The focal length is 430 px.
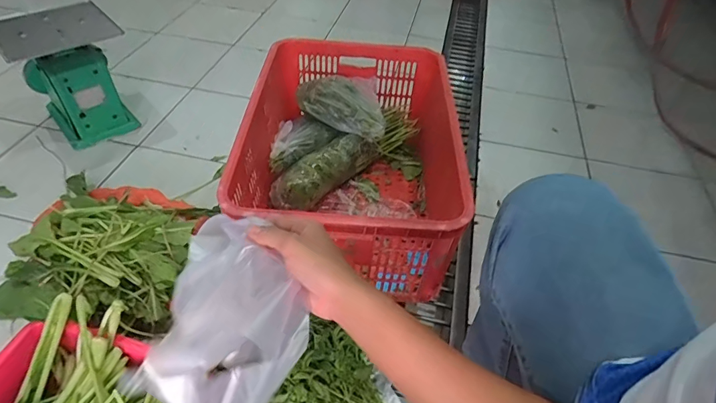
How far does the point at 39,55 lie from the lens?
1.083 meters

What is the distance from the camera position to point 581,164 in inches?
48.84

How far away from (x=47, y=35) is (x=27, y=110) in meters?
0.337

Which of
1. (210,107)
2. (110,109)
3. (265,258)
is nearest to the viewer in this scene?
(265,258)

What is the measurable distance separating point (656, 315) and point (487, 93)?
49.01 inches

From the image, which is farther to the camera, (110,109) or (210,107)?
(210,107)

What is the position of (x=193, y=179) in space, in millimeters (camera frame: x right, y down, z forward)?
(-453, -60, 1176)

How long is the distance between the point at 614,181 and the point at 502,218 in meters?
0.995

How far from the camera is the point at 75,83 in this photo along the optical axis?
107.2 centimetres

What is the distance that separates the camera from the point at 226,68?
1.701 m

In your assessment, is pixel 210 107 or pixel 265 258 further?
pixel 210 107

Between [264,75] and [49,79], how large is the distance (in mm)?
563

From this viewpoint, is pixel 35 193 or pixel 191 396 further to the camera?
pixel 35 193

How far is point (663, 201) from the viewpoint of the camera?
1206 mm

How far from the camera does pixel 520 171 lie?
1.371m

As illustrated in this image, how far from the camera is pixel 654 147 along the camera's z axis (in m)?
1.210

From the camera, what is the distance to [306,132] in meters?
1.072

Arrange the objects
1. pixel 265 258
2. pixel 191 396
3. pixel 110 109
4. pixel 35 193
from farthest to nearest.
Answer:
1. pixel 110 109
2. pixel 35 193
3. pixel 265 258
4. pixel 191 396

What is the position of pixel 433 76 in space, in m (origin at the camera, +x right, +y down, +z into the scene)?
(0.191, -0.316, 1.084)

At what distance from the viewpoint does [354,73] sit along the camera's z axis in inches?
45.48

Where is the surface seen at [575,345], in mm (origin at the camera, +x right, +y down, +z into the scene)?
(187, 124, 369)

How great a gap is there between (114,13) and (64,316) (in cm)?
197.5

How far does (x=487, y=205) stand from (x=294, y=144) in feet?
1.664
